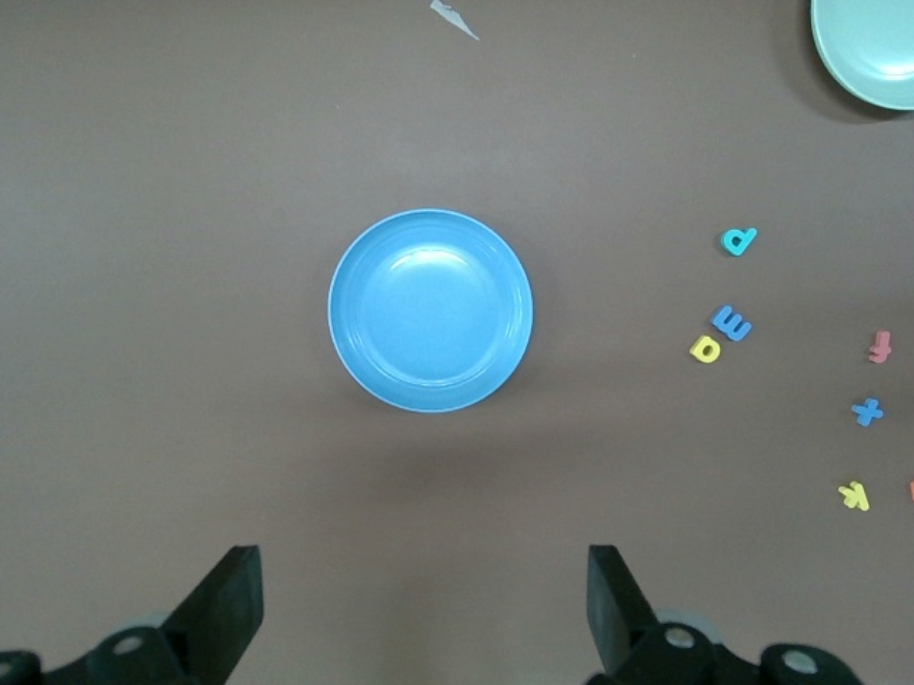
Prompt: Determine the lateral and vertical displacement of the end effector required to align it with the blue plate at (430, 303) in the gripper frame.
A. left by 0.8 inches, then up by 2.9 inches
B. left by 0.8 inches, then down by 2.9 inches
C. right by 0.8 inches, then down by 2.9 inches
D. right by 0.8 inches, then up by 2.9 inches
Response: A. left by 0.8 inches, then up by 2.9 inches

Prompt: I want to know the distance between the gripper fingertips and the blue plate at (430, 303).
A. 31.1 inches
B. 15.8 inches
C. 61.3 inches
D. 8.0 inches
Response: B. 15.8 inches

